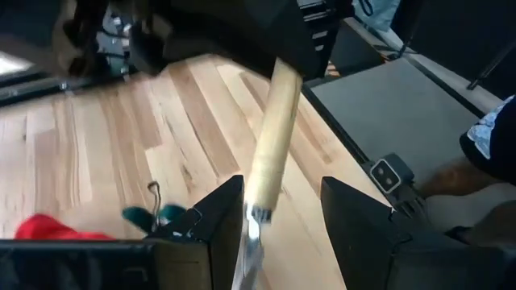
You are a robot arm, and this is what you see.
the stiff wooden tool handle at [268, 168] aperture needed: 1.5 centimetres.
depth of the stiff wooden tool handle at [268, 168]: 12.6 centimetres.
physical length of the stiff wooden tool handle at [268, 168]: 7.3 centimetres.
